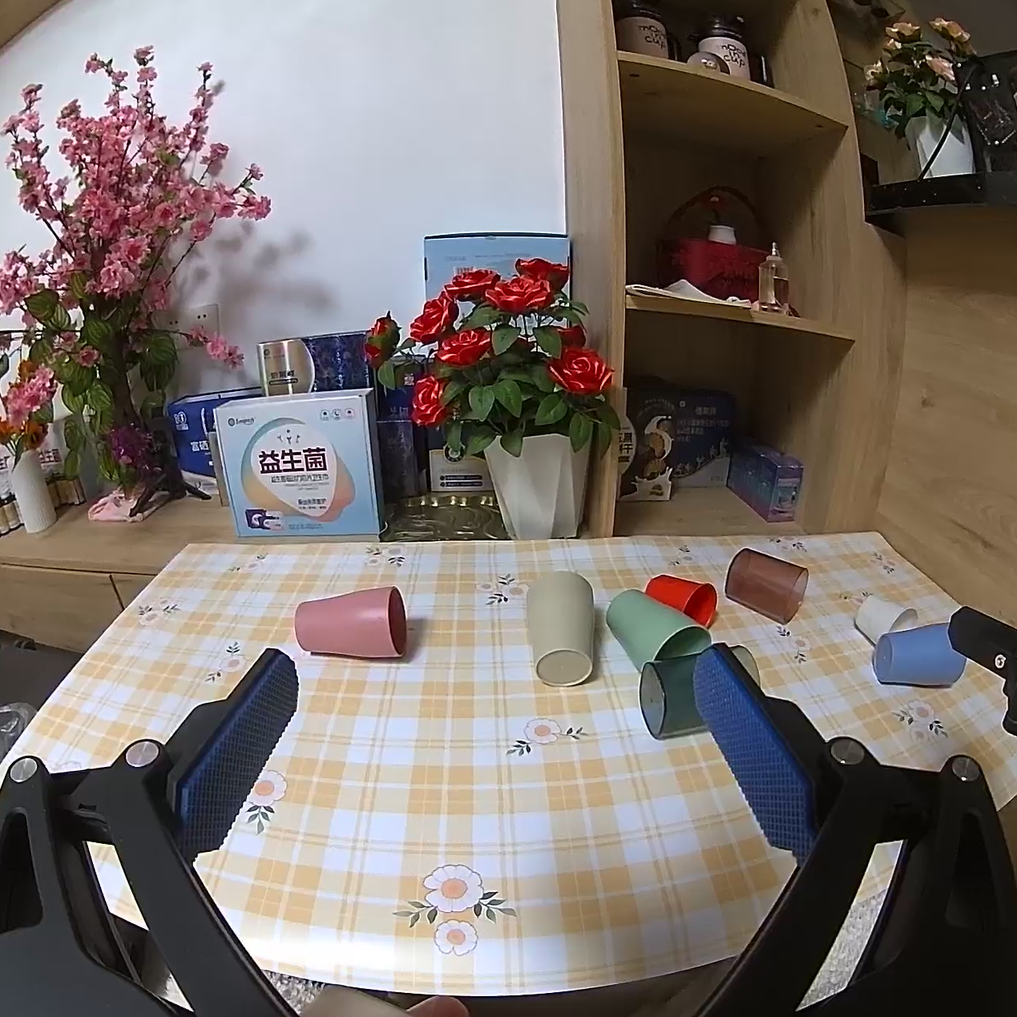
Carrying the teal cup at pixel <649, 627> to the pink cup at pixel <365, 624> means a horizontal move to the left in the frame.
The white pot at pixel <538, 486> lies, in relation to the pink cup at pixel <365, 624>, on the right side of it in the image.
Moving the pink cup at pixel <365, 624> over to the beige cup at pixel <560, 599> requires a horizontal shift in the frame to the right.
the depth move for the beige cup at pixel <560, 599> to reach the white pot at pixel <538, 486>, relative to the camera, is farther
